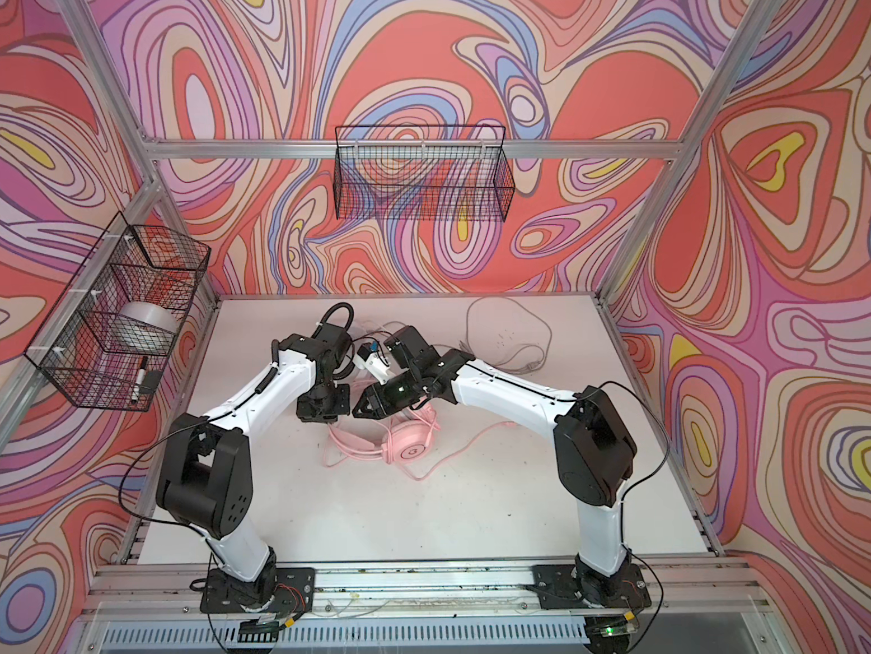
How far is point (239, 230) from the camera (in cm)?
110.4
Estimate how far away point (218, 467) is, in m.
0.454
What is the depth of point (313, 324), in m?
0.755
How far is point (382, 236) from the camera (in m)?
1.138
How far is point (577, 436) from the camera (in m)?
0.492
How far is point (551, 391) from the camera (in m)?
0.554
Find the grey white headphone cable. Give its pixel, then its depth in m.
(550, 340), 1.141 m
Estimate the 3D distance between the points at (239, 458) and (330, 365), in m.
0.240
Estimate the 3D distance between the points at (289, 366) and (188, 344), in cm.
68.6
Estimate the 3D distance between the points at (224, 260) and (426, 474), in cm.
80.9
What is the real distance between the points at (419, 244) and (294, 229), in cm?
34.7
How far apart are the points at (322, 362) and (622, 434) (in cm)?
43.2
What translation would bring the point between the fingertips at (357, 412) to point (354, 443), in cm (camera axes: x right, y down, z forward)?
-0.3, 5.3, -4.1
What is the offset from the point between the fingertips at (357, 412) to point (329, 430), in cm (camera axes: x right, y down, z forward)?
-5.6, 3.1, -2.0
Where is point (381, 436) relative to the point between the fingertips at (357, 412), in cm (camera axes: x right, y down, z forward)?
4.9, 4.1, -3.6
